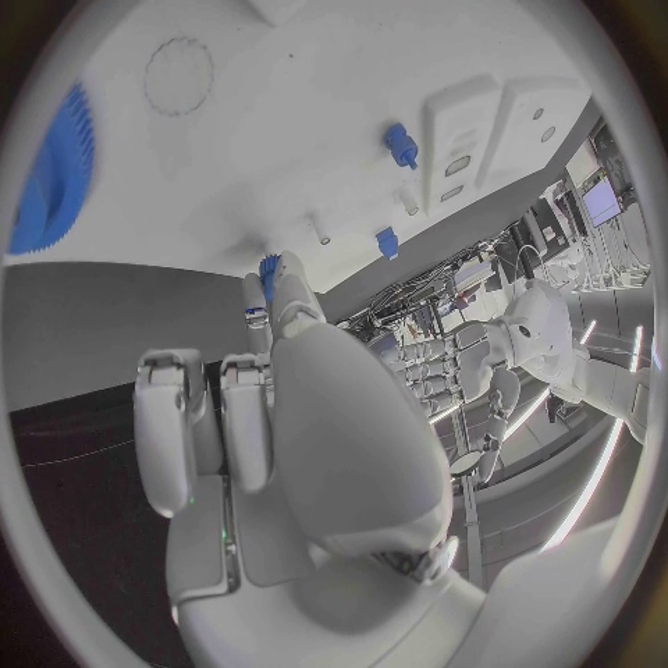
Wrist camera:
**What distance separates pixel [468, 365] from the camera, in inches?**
about 8.2 inches

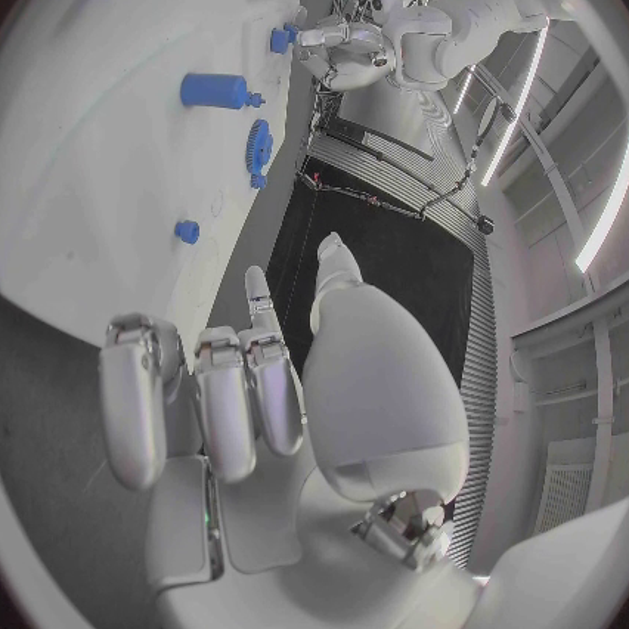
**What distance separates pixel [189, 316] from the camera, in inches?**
about 7.4 inches

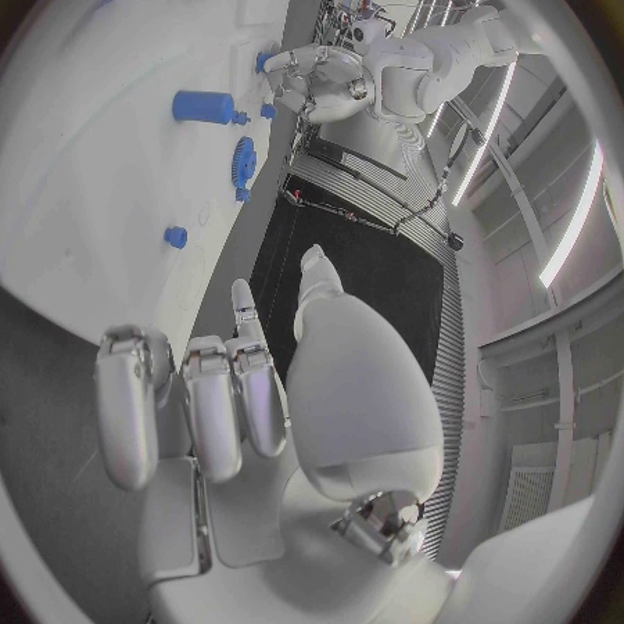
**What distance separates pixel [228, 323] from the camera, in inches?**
about 17.7 inches

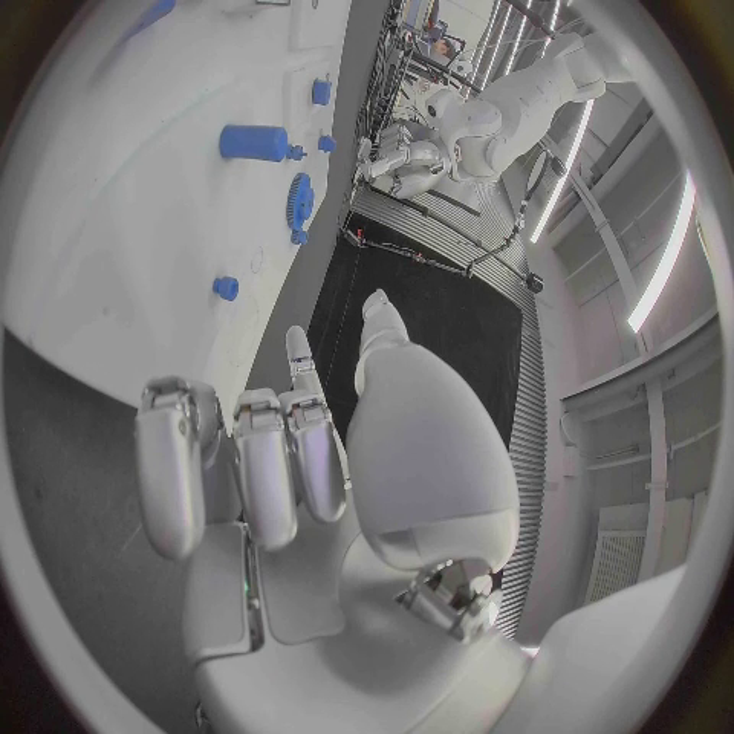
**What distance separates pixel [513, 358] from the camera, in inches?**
about 45.6 inches

